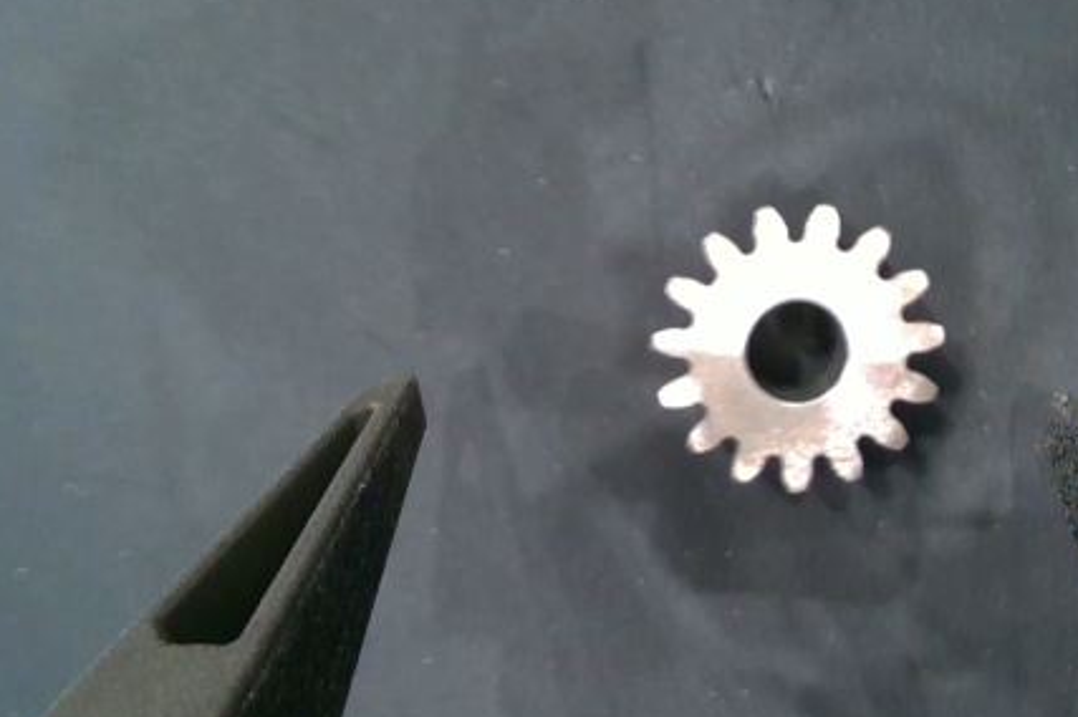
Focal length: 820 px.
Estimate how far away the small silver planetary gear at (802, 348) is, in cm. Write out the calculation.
True size ~ 4.0 cm
Opposite edges: (665, 354), (943, 342)
Apparent size = sqrt((943 - 665)**2 + (354 - 342)**2) = 278 px
Depth = focal length * true size / apparent size = 820 * 4.0 / 278 = 11.8 cm
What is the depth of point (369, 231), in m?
0.145
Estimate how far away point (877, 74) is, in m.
0.133
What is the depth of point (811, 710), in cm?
15.7
